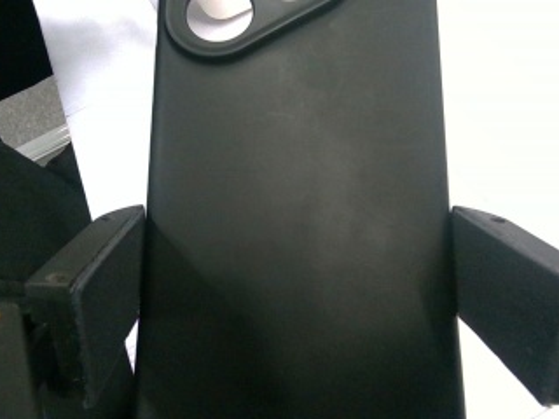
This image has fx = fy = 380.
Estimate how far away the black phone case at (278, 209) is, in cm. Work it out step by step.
Physical span: about 6.5 cm
Opposite edges: (149, 209), (448, 209)
Apparent span = 448 - 149 = 299 px
Depth = focal length * physical span / apparent span = 380 * 6.5 / 299 = 8.3 cm
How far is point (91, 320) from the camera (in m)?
0.060
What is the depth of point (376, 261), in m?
0.079
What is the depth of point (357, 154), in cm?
8.2
